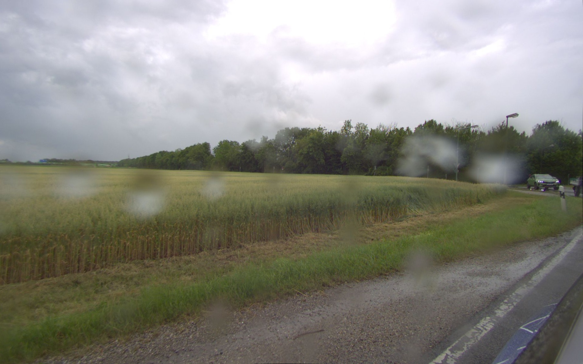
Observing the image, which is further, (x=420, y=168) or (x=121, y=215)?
(x=420, y=168)

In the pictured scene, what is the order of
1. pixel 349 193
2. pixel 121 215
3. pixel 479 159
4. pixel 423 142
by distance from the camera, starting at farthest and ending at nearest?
pixel 423 142, pixel 479 159, pixel 349 193, pixel 121 215

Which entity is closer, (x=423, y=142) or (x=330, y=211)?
(x=330, y=211)

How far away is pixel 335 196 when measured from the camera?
31.9 feet

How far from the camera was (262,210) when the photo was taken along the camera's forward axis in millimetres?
7740

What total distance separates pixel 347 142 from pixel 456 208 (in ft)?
203

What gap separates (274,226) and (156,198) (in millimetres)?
3099

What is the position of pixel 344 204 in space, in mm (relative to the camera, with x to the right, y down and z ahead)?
(1839, 806, 9756)

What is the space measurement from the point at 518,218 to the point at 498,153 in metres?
53.3

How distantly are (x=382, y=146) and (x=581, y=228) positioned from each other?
65.9 meters

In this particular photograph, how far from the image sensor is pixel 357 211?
965cm

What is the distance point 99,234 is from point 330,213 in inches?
246

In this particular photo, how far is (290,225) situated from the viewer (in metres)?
8.25

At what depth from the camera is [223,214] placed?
6943mm

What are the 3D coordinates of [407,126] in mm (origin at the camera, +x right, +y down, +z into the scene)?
(27332, -11512, 68457)

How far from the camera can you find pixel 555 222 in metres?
8.94

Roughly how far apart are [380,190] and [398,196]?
0.84 meters

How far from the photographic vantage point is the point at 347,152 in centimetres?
7336

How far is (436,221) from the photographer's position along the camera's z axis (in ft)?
34.2

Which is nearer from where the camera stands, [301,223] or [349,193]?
[301,223]

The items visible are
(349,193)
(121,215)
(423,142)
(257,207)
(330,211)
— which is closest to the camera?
(121,215)

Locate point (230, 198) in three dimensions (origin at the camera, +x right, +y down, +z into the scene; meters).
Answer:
(-1.53, 0.50, 8.04)

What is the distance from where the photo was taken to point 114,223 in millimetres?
5512
